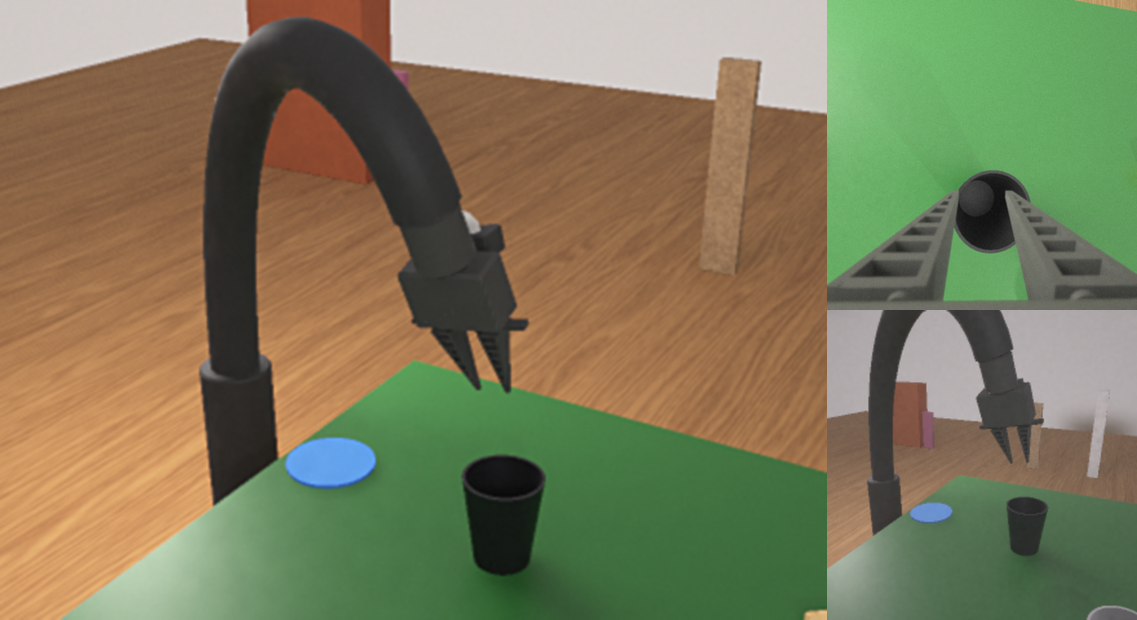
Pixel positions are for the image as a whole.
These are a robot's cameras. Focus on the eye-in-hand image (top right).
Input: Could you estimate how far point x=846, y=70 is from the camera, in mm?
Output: 262 millimeters
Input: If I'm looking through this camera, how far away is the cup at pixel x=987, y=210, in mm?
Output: 283 millimeters
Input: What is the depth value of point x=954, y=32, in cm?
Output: 29.4 centimeters
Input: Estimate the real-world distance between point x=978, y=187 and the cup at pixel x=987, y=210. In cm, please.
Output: 3.4 centimeters
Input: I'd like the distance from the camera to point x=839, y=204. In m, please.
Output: 0.251 meters
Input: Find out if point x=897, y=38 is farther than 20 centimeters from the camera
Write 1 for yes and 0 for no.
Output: 1
